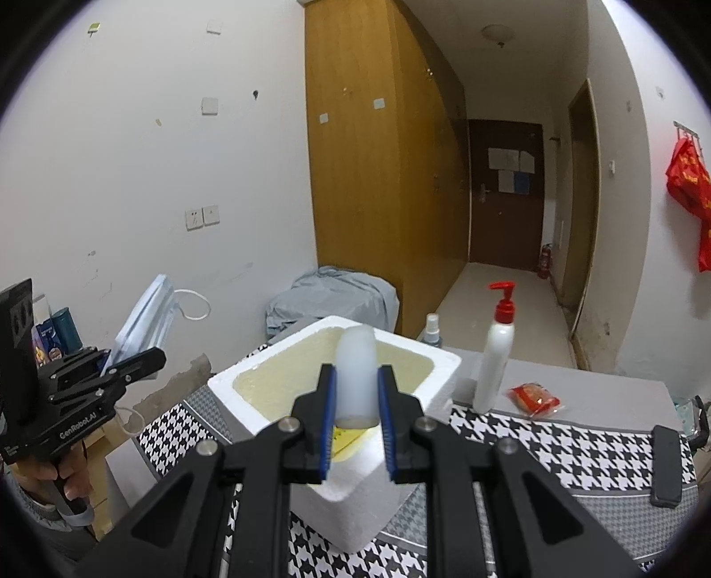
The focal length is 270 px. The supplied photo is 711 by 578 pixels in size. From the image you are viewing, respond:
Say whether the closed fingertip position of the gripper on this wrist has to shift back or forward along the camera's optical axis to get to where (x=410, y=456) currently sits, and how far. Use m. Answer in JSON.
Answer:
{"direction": "back", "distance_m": 0.059}

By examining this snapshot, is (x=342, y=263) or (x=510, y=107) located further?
(x=510, y=107)

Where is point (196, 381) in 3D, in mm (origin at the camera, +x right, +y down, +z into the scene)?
(-761, 375, 1095)

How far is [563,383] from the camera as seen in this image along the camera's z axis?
37.9cm

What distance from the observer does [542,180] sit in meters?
2.68

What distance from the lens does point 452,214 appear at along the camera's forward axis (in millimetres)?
2468

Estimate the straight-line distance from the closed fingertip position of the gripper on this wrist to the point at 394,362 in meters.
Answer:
0.15

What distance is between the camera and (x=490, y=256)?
3.48 meters

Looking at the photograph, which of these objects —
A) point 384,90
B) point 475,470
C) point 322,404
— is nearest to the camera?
point 475,470

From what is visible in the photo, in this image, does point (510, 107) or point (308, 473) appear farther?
point (510, 107)

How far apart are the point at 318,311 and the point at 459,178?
232.8 cm

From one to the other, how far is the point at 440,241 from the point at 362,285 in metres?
1.04

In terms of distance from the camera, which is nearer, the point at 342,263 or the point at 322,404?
the point at 322,404

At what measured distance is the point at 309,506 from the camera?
16.2 cm

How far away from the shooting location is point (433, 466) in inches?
2.45

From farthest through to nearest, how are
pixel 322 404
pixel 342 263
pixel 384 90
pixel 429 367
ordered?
pixel 342 263 > pixel 384 90 > pixel 429 367 > pixel 322 404

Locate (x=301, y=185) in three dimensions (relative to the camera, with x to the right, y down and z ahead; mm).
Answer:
(-331, -701, 1503)

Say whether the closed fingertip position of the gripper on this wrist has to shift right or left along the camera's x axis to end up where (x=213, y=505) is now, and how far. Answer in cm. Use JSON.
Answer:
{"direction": "left", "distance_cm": 3.8}

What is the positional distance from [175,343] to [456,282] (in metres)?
2.83

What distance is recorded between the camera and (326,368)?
11.5 centimetres

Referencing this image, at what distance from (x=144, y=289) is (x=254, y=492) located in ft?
3.75

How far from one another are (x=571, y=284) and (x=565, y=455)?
2.63m

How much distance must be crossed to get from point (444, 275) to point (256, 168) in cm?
190.0

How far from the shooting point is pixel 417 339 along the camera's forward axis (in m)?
1.97

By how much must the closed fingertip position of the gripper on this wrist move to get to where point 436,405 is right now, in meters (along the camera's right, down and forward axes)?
(0.065, 0.048, 0.078)

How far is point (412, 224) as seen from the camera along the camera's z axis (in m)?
1.53

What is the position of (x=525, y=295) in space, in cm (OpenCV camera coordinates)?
(184.0, -7.9, 255.4)
